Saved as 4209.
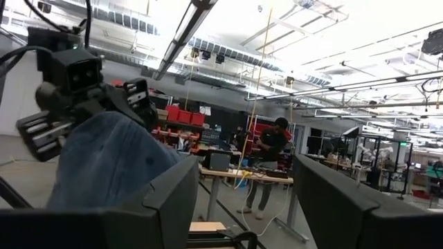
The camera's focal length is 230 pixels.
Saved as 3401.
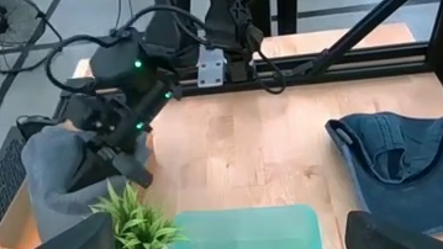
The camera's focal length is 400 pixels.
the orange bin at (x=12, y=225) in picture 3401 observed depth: 0.56 m.
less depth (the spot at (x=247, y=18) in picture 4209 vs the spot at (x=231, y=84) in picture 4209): The spot at (x=247, y=18) in picture 4209.
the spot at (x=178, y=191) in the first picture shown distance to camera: 0.07 m.
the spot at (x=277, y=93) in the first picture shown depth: 5.51 m.
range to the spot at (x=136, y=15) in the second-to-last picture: 3.45 m.
